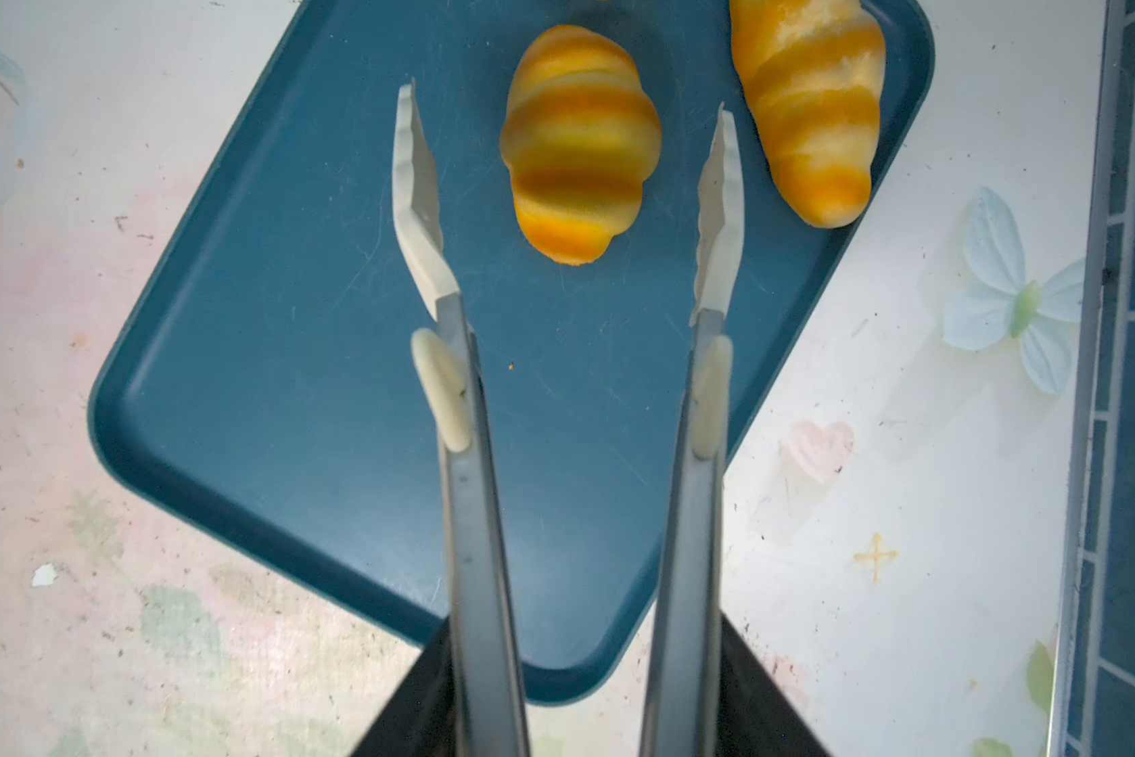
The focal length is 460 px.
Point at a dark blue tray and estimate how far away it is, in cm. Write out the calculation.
Pixel: (262, 420)
Edges: (240, 114), (761, 398)
Span in pixels = √((761 - 240)² + (398 - 114)²) = 593 px
Physical span ≈ 27.5 cm
Depth = focal length · physical span / span in pixels = 460 · 27.5 / 593 = 21.3 cm
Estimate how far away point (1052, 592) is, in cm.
26.8
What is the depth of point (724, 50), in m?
0.229
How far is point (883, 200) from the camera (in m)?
0.248
